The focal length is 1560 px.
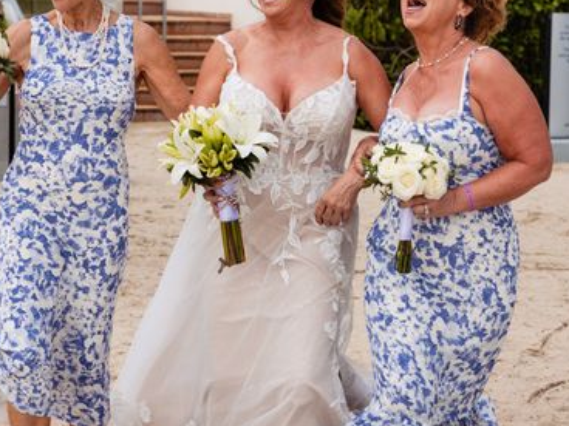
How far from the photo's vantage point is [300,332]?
16.3ft

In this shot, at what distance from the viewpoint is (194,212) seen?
5.29 m

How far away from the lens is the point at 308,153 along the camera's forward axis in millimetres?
5036

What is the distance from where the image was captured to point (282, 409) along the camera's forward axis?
16.1 feet

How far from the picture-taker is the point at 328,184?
508 centimetres

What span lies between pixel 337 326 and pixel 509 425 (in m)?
1.77

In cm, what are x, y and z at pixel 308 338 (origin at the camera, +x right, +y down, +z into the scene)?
(8, 40, 497)

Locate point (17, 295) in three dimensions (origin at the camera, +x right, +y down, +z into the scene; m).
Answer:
(-0.83, 0.26, 4.86)

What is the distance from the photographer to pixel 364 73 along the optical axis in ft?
16.7

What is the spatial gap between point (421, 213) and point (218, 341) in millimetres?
973

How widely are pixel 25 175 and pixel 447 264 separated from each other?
4.63 ft

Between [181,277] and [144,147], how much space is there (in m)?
11.1

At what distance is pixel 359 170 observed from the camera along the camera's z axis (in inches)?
188

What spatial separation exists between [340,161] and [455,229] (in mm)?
623

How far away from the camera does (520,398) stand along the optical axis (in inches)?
276

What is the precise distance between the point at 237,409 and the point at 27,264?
0.83m

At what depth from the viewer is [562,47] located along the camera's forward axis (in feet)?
53.9

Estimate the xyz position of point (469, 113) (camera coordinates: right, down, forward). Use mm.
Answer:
(549, -297, 4653)
